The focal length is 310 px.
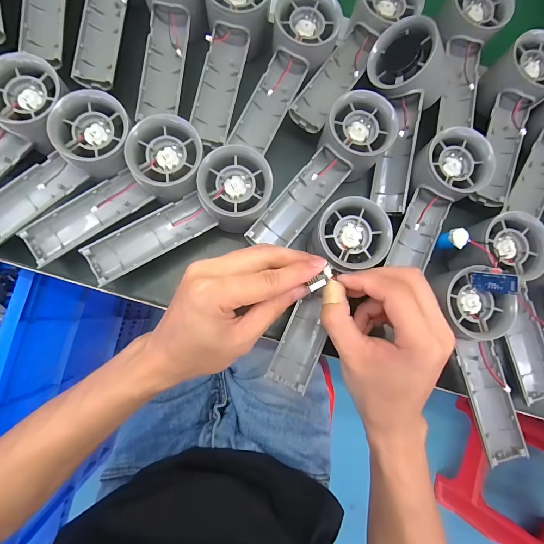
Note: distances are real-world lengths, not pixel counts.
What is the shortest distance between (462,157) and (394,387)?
0.669 feet

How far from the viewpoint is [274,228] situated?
27.1cm

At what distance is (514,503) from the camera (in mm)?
1067

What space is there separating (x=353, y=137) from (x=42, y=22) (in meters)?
0.293

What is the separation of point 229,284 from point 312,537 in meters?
0.314

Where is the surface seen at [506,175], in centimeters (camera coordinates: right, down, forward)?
(21.8, -9.0, 28.9)

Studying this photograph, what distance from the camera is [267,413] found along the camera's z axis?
0.400 metres

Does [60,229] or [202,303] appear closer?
[202,303]

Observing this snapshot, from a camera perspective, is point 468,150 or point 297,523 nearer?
point 468,150

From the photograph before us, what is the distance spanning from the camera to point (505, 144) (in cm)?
29.8

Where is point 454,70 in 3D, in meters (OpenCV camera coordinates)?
(0.179, -0.197, 0.305)

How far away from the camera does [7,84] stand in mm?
240

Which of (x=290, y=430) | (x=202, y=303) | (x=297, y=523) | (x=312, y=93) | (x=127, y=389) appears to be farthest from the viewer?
(x=290, y=430)

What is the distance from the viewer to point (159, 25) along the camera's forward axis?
0.280 meters

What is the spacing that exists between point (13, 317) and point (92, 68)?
283 mm

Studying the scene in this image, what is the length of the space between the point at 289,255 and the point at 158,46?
0.756 feet

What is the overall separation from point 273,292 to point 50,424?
0.646 ft

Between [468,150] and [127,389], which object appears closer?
[127,389]

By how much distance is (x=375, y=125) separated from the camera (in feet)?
0.866

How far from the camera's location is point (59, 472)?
24.9 centimetres

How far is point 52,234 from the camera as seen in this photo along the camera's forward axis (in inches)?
10.08

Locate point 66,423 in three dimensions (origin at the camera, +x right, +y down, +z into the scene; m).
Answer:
(-0.151, 0.111, 0.229)

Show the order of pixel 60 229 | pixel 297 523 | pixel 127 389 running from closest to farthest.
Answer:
pixel 127 389 → pixel 60 229 → pixel 297 523
